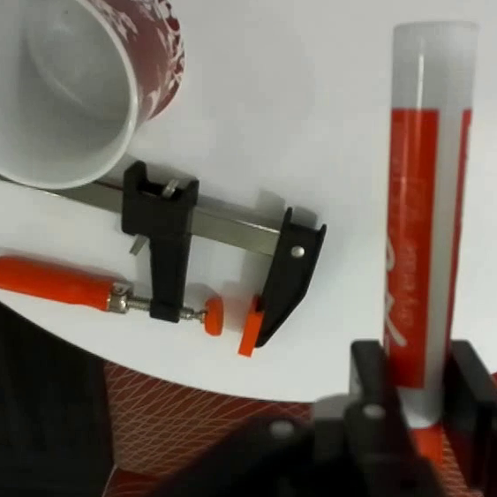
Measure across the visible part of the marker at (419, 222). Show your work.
True size ≈ 1.6 cm
Endpoints: (387, 221), (461, 225)
Size in pixels = √((461 - 387)² + (225 - 221)²) = 74 px
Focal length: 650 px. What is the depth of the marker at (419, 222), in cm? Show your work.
Depth = focal length · true size / size in pixels = 650 · 1.6 / 74 = 14.1 cm
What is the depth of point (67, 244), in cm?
43.2
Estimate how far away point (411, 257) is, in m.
0.147
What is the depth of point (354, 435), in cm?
12.0
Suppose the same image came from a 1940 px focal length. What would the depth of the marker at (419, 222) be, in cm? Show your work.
Depth = focal length · true size / size in pixels = 1940 · 1.6 / 74 = 41.9 cm
